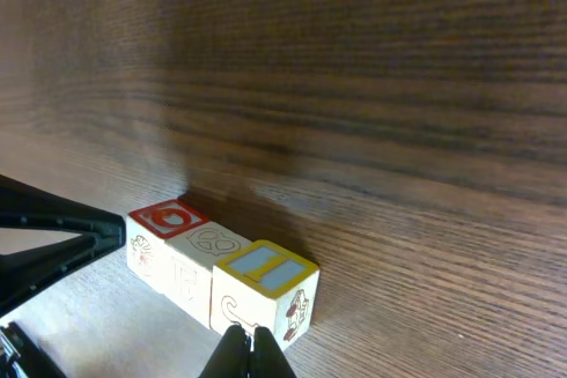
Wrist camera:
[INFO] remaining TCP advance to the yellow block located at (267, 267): 4.8 cm
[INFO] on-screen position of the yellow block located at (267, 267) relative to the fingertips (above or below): above
